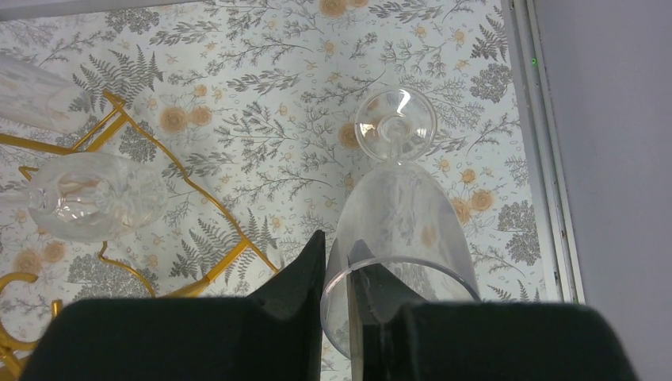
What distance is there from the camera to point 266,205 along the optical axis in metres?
0.485

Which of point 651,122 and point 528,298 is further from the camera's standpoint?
point 528,298

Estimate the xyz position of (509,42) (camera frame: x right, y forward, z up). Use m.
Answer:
(0.253, 0.506, 0.226)

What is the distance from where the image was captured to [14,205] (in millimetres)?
488

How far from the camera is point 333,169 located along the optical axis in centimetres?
48.9

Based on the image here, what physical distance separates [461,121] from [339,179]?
195 millimetres

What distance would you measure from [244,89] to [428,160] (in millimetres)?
286

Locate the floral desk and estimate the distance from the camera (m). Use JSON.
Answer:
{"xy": [261, 79], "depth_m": 0.502}

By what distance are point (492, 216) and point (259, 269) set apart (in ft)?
1.099

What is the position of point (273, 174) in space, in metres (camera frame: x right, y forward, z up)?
(-0.093, 0.489, 0.029)

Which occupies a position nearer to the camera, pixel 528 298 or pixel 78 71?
pixel 528 298

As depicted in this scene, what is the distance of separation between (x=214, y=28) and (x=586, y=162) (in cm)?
57.3

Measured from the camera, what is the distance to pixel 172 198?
1.599 feet

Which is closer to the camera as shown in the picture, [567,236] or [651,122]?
[651,122]

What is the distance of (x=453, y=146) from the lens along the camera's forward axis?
49.0cm

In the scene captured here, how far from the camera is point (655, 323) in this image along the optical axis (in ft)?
1.314

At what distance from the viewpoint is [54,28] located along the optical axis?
0.511 metres

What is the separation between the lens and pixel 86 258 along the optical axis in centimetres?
48.0
